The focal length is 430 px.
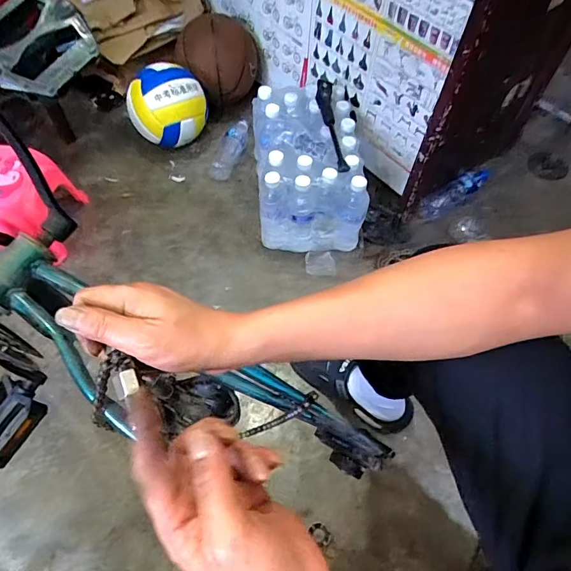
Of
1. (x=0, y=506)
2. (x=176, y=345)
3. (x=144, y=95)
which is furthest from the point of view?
(x=144, y=95)

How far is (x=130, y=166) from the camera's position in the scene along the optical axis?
117.5 cm

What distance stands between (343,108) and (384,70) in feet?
0.399

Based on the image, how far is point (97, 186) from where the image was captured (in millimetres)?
1138

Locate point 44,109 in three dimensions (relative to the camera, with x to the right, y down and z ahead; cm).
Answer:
(-65.4, -47.6, 116.9)

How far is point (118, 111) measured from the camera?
1306 mm

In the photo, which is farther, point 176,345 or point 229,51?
point 229,51

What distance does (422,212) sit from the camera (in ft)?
3.707

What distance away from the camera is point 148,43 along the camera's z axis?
1.229 metres

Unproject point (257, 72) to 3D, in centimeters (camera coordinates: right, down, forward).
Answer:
(-8.2, -62.5, 126.9)

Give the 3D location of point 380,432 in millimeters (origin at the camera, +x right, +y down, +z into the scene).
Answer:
(188, 292, 857)

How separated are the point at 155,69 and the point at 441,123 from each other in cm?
70.5

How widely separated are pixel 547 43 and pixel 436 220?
431mm

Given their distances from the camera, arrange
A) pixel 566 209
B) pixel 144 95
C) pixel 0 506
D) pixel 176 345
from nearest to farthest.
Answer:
pixel 176 345 → pixel 0 506 → pixel 144 95 → pixel 566 209

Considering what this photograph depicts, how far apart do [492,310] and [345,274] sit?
71.8 cm

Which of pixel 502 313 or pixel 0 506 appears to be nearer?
pixel 502 313

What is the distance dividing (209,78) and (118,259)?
1.846 feet

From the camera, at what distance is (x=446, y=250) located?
1.197 ft

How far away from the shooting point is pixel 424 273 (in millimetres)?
350

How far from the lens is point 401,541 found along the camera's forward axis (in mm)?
756

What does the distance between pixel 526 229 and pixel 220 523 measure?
116.8cm

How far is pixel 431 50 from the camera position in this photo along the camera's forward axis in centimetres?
85.1

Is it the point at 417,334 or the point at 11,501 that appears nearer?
the point at 417,334
